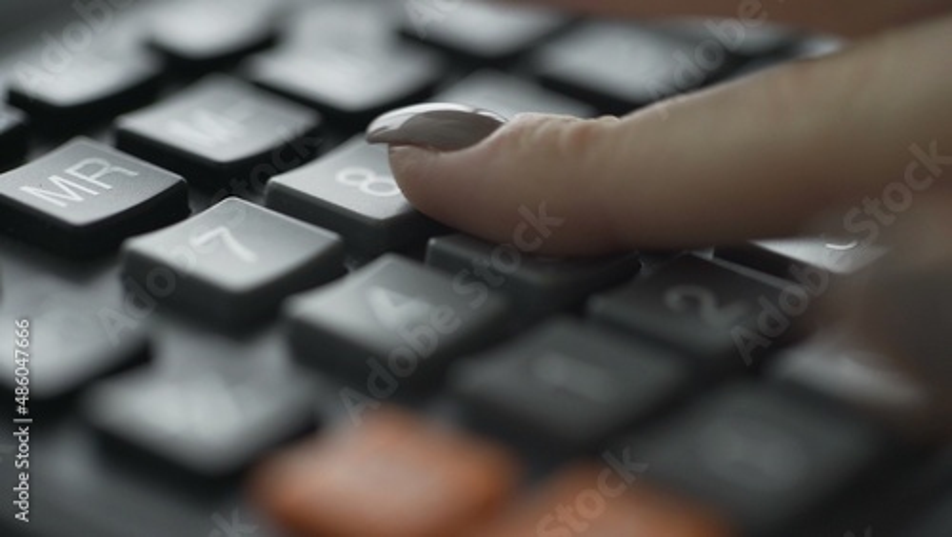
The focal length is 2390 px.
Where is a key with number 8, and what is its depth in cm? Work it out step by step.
Location: (351, 200)
Opposite edges: (278, 176), (435, 229)
Apparent size = √((435 − 278)² + (229 − 176)²) = 166 px
Real size ≈ 1.3 cm
Depth = focal length × real size / apparent size = 2390 × 1.3 / 166 = 18.7 cm
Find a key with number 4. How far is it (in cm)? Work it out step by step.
Location: (393, 324)
Opposite edges: (290, 334), (507, 317)
Apparent size = √((507 − 290)² + (334 − 317)²) = 218 px
Real size ≈ 1.6 cm
Depth = focal length × real size / apparent size = 2390 × 1.6 / 218 = 17.5 cm
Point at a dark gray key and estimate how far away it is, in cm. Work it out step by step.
Location: (568, 383)
Opposite edges: (450, 387), (686, 379)
Apparent size = √((686 − 450)² + (387 − 379)²) = 236 px
Real size ≈ 1.6 cm
Depth = focal length × real size / apparent size = 2390 × 1.6 / 236 = 16.2 cm
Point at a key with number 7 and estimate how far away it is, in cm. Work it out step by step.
Location: (231, 261)
Opposite edges: (124, 269), (341, 254)
Apparent size = √((341 − 124)² + (269 − 254)²) = 218 px
Real size ≈ 1.6 cm
Depth = focal length × real size / apparent size = 2390 × 1.6 / 218 = 17.5 cm
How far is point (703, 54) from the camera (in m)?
0.23
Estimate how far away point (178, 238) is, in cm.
18.0
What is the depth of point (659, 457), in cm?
15.9
